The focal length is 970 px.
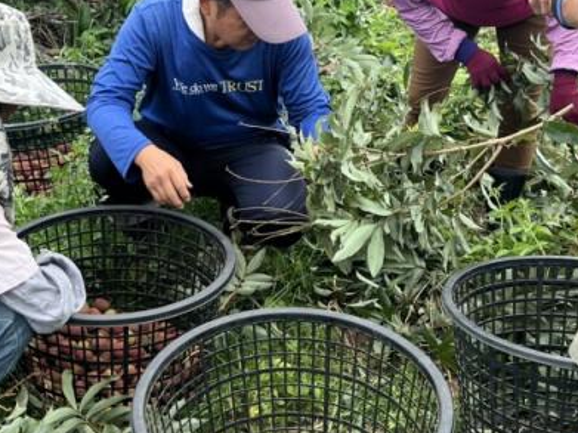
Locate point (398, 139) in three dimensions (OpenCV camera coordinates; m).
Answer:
(0.29, -0.20, 2.57)

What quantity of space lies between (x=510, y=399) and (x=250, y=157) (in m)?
1.14

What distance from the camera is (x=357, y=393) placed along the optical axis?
8.07 feet

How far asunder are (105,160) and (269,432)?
994mm

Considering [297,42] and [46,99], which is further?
[297,42]

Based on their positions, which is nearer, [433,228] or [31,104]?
[31,104]

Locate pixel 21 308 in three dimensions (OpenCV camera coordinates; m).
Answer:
(-0.57, 0.19, 2.05)

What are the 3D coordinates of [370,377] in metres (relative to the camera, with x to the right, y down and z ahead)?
(0.18, 0.37, 2.27)

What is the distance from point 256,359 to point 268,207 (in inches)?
25.0

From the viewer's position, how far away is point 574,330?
2466 mm

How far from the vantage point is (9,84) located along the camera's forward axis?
1960mm

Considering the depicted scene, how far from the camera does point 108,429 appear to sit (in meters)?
2.19

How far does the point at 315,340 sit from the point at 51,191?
58.3 inches

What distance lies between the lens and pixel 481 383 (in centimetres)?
217

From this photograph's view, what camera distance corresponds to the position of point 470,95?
13.0 feet

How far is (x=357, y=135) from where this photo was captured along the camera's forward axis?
2.58 m

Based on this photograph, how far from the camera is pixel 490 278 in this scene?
2.43 meters

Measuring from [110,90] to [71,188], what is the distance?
64 cm

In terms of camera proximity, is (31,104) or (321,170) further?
(321,170)

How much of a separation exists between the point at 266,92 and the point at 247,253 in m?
0.48

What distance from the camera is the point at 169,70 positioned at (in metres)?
2.79
